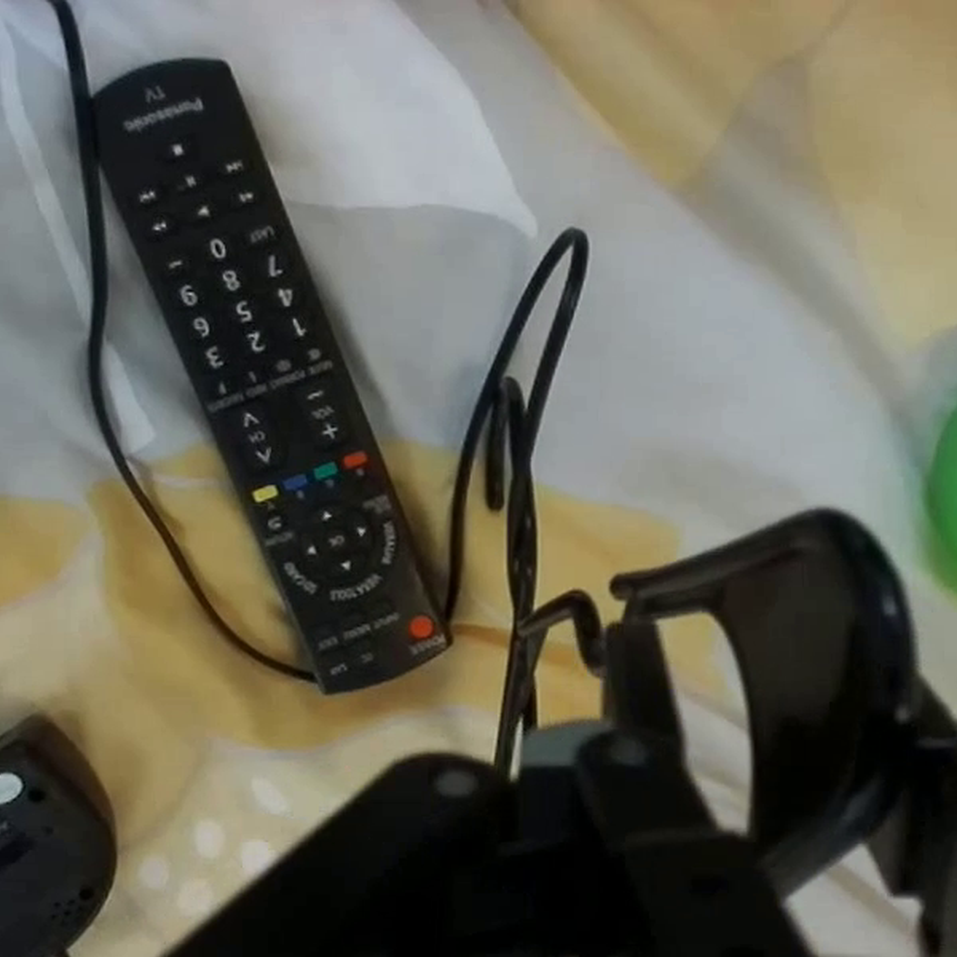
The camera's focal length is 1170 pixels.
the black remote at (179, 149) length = 0.212 m.
